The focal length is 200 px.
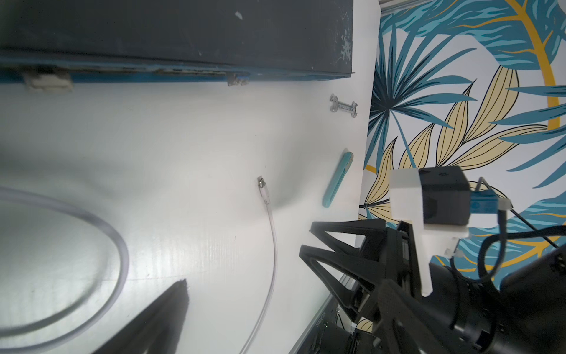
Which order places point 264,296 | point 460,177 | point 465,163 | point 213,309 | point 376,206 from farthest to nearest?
point 376,206 → point 465,163 → point 264,296 → point 213,309 → point 460,177

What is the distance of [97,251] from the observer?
0.117 meters

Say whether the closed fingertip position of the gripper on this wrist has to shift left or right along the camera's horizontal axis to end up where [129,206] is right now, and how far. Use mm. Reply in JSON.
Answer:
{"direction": "left", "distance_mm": 99}

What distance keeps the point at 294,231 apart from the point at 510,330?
22.4 centimetres

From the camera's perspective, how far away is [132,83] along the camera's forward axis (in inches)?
4.76

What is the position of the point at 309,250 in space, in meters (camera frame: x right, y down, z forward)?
(0.030, 0.076, 0.217)

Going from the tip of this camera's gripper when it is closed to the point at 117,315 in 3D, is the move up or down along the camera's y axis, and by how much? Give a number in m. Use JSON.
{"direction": "down", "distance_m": 0.035}

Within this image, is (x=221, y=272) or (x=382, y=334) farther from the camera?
(x=221, y=272)

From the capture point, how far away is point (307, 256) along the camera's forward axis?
0.712 ft

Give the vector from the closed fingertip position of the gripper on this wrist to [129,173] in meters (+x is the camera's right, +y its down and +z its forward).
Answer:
(-0.097, -0.052, 0.030)

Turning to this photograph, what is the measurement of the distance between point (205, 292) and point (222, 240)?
0.045m

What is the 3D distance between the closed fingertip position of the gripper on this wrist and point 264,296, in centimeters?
19.3

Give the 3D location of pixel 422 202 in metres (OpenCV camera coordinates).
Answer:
(0.114, 0.020, 0.161)

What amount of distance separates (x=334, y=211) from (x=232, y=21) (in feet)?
1.278

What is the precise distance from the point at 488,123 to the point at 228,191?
2.073 ft

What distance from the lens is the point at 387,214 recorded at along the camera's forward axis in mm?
624

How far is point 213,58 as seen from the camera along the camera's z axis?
115mm

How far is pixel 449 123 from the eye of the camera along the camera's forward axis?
20.42 inches

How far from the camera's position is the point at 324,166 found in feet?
1.210

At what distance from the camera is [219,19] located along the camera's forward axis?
0.115 metres

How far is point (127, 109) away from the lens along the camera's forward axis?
0.395 feet

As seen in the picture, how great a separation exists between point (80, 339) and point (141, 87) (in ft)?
0.474

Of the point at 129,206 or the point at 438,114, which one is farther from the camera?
the point at 438,114

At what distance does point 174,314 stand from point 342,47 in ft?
1.000

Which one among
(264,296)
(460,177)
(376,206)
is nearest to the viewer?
(460,177)

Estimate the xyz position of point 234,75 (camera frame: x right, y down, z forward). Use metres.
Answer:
(-0.033, -0.066, 0.138)

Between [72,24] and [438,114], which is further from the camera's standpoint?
[438,114]
